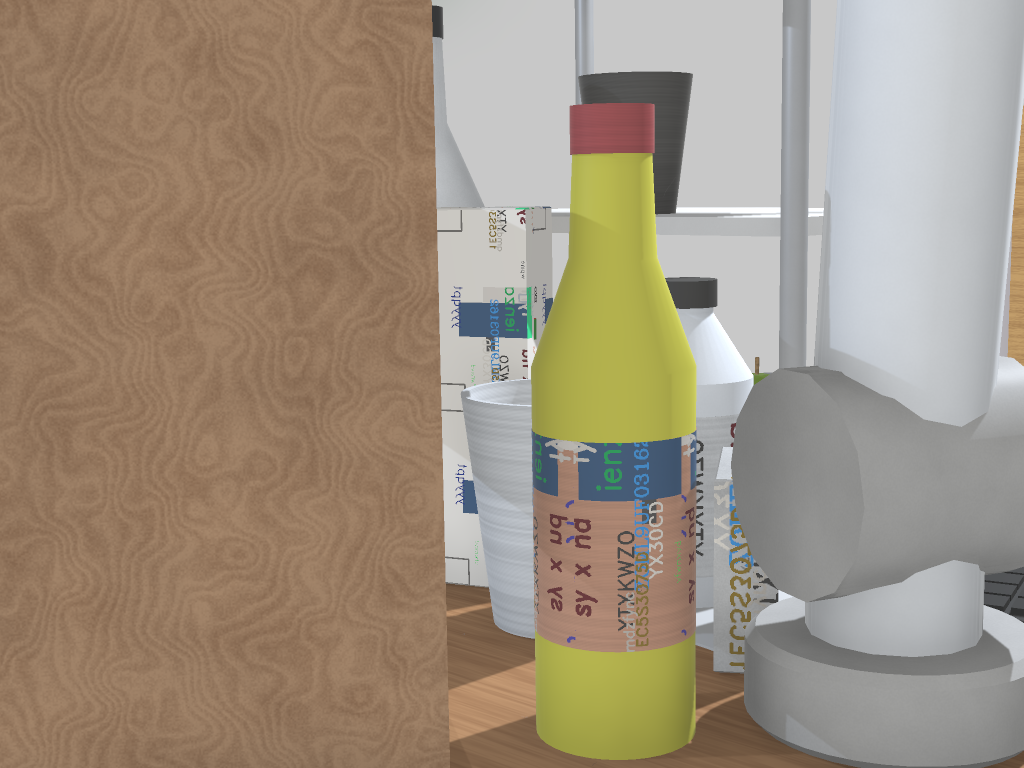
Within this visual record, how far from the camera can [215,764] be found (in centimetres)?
44.4

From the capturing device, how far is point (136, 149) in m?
0.413

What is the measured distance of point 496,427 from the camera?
2.006ft

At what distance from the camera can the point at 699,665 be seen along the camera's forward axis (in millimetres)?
595

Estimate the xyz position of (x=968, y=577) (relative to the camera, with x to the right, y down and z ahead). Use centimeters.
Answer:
(16.3, 6.9, 49.9)

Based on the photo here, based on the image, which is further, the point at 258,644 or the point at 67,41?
the point at 258,644

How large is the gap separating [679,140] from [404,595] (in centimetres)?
47.3

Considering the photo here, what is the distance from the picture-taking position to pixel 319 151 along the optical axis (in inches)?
16.72

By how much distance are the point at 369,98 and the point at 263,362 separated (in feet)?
0.285

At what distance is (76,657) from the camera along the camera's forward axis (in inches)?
16.94

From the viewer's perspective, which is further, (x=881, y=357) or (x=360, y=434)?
(x=881, y=357)

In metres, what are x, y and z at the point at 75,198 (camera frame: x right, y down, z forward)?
(-0.128, -0.055, 0.412)

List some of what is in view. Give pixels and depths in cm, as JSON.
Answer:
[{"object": "bottle", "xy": [614, 466], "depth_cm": 48.4}]

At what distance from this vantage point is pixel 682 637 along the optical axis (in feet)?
1.653

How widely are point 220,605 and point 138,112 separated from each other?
0.500 feet

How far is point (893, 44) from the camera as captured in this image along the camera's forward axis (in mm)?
460

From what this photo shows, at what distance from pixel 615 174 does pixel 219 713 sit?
22.2 cm
